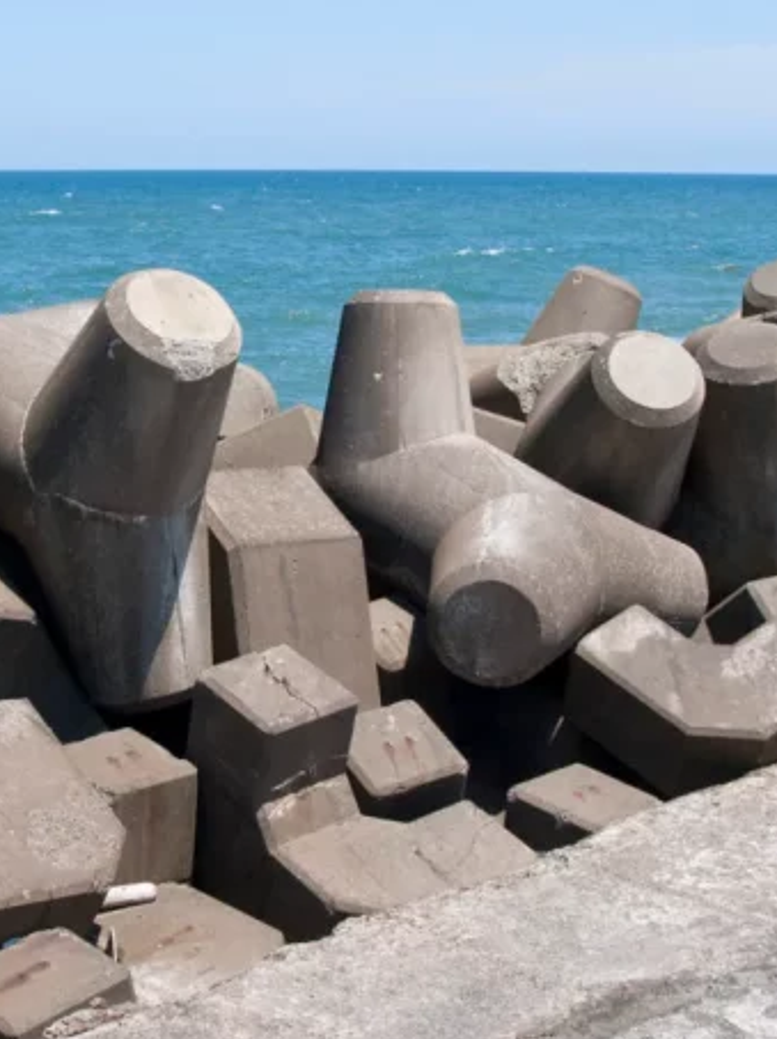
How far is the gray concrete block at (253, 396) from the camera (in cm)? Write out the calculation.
Edges: (241, 363), (241, 433)
Real span ≈ 21.7 cm
Span in pixels = 433 - 363 = 70 px
Focal length ≈ 1780 px
Depth = focal length × real span / span in pixels = 1780 × 21.7 / 70 = 551.8 cm
